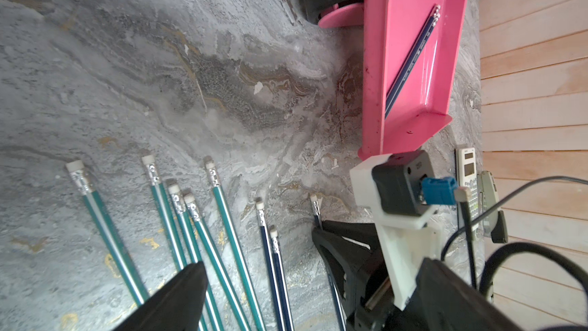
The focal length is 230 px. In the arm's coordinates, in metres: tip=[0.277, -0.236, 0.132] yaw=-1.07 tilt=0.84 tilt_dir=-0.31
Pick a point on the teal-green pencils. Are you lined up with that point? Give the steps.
Teal-green pencils: at (107, 231)
Going straight down, the gripper lands at: (226, 216)
Gap right in the picture ≈ -0.071 m
Gap up in the picture ≈ 0.001 m
Picture right, in the arm's axes = (cos(yaw), sin(yaw)) = (cos(-1.07), sin(-1.07)) = (0.480, -0.877)
Picture up, in the arm's axes = (-sin(yaw), cos(yaw)) = (0.877, 0.480)
Move = gap right * picture right + gap up * picture up = -0.071 * (0.480, -0.877) + 0.001 * (0.877, 0.480) = (-0.033, 0.063) m
Target = tip + move = (0.277, -0.236) + (-0.033, 0.063) = (0.244, -0.173) m
Length of the move = sqrt((-0.033)^2 + 0.063^2) = 0.071 m
Lined up (within 0.02 m)? 0.071 >= 0.02, so no
